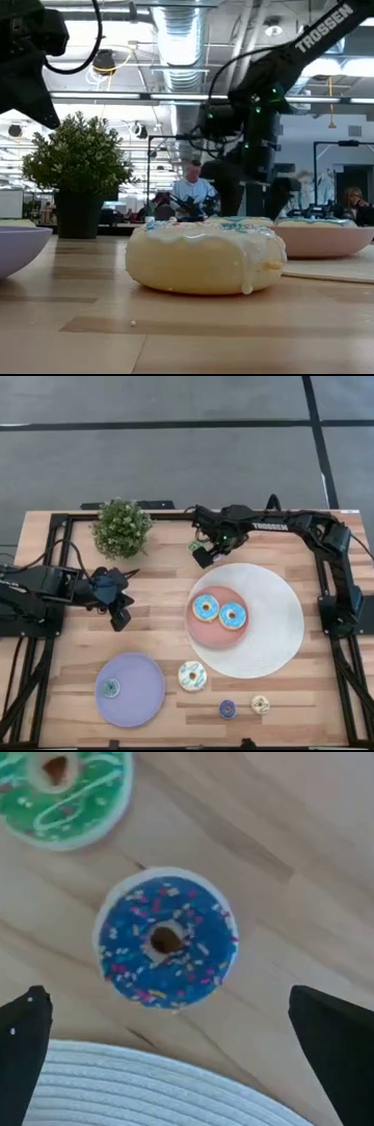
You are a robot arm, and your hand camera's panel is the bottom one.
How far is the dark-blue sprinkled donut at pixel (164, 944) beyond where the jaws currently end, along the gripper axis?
1.0 centimetres.

